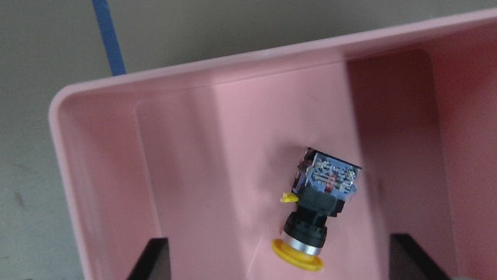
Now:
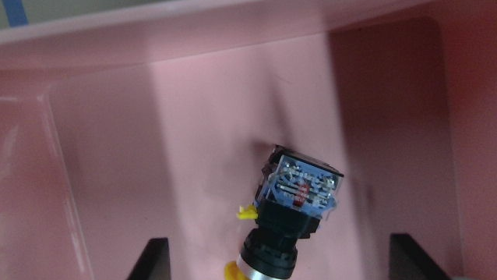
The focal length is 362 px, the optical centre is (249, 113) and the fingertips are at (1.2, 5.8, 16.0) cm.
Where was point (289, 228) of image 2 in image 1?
[322, 208]
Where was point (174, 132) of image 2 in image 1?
[230, 137]
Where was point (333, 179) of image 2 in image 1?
[353, 171]
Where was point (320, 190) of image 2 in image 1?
[344, 179]
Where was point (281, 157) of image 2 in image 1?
[315, 154]
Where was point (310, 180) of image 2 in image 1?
[337, 171]
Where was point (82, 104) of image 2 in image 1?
[161, 116]
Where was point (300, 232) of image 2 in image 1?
[330, 211]
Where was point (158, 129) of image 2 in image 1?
[218, 135]
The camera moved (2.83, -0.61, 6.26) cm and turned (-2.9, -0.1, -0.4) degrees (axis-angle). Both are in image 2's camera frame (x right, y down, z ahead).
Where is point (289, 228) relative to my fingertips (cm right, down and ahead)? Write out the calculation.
Match in image 1: (322, 208)
Lens distortion: small
With the camera's turn undone = (322, 208) rotated by (2.9, 0.1, 0.4) degrees = (321, 189)
Parallax in y = 189 - 228 = -39 px
Pixels from centre = 189 - 113 = 76 px
Depth = (focal length * move down - pixels from centre * move ahead) / parallax = (362 * (-0.61) - 76 * 6.26) / (-39) = (-220.82 - 475.76) / (-39) = -696.58 / (-39) = 17.9 cm
Right of the camera = (x - centre x) * depth / focal length = (289 - 249) * 17.9 / 362 = 2.0 cm
Down from the camera = (y - centre y) * depth / focal length = (228 - 113) * 17.9 / 362 = 5.7 cm
From the fingertips = (right, down, depth) - fingertips = (2.0, 5.7, 17.9) - (1.2, 5.8, 16.0) = (0.8, -0.1, 1.9) cm
Would closing now pinch that exact spot? no
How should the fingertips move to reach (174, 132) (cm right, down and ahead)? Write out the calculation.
Match in image 1: (230, 137)
Lens distortion: small
With the camera's turn undone = (230, 137) rotated by (2.9, 0.1, 0.4) degrees = (231, 119)
Parallax in x = 231 - 174 = 57 px
Pixels from centre = 231 - 249 = -18 px
Depth = (focal length * move right - pixels from centre * move ahead) / parallax = (362 * 2.83 - (-18) * 6.26) / 57 = (1024.46 - (-112.68)) / 57 = 1137.14 / 57 = 19.9 cm
Right of the camera = (x - centre x) * depth / focal length = (174 - 249) * 19.9 / 362 = -4.1 cm
Down from the camera = (y - centre y) * depth / focal length = (132 - 113) * 19.9 / 362 = 1.0 cm
From the fingertips = (right, down, depth) - fingertips = (-4.1, 1.0, 19.9) - (1.2, 5.8, 16.0) = (-5.3, -4.8, 3.9) cm
Would closing now pinch that exact spot? no
